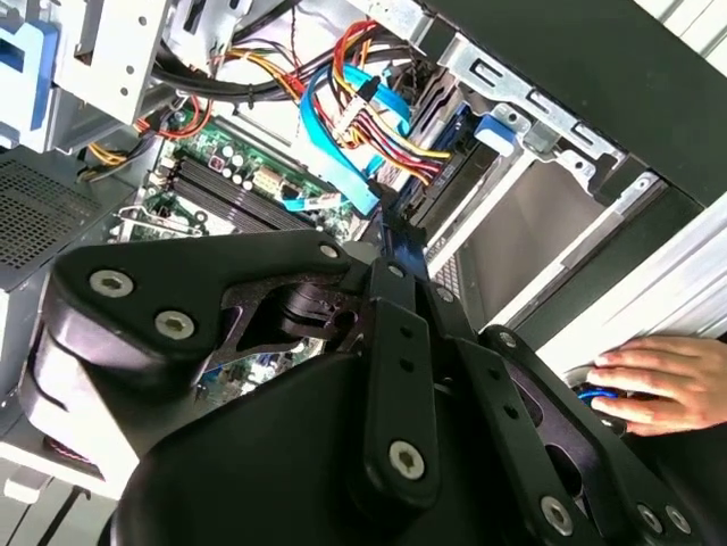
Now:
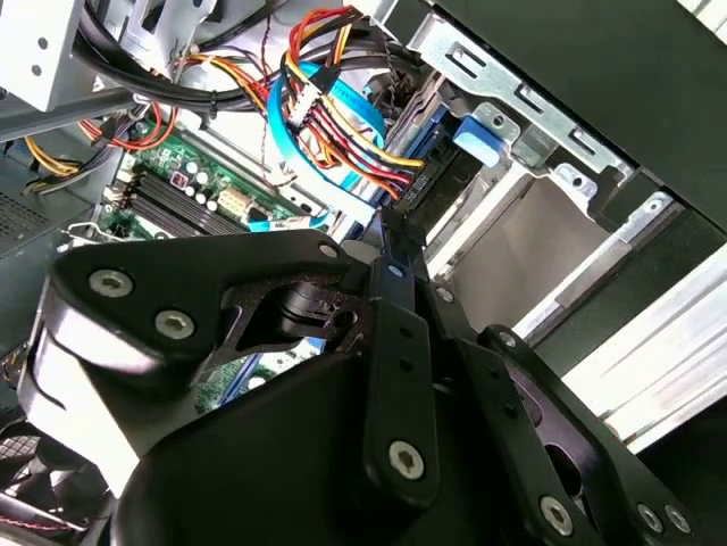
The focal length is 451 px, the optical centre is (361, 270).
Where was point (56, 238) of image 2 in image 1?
[109, 221]
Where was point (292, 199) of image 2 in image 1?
[319, 176]
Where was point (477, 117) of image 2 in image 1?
[495, 115]
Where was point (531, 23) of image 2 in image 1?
[539, 43]
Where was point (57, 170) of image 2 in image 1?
[108, 160]
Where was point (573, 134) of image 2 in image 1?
[574, 128]
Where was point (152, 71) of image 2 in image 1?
[191, 66]
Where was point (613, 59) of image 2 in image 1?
[607, 70]
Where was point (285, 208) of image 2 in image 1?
[314, 184]
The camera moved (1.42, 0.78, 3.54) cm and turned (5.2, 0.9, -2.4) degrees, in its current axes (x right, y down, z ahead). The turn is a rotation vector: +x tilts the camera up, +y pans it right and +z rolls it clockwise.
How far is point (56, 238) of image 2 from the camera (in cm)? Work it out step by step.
In image 1: (109, 221)
Lens distortion: small
Corrected for the turn = (109, 221) rotated by (-5.2, -0.9, 2.4) degrees = (103, 251)
Disparity in x = 103 - 56 = 47 px
Pixels from centre = 103 - 361 = -258 px
Depth = (focal length · move right - pixels from centre · move ahead) / disparity = (451 · 1.42 - (-258) · 3.54) / 47 = (640.42 - (-913.32)) / 47 = 1553.74 / 47 = 33.1 cm
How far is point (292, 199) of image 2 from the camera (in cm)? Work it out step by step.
In image 1: (319, 176)
Lens distortion: small
Corrected for the turn = (319, 176) rotated by (-5.2, -0.9, 2.4) degrees = (316, 216)
Disparity in x = 316 - 292 = 24 px
Pixels from centre = 316 - 361 = -45 px
Depth = (focal length · move right - pixels from centre · move ahead) / disparity = (451 · 1.42 - (-45) · 3.54) / 24 = (640.42 - (-159.3)) / 24 = 799.72 / 24 = 33.3 cm
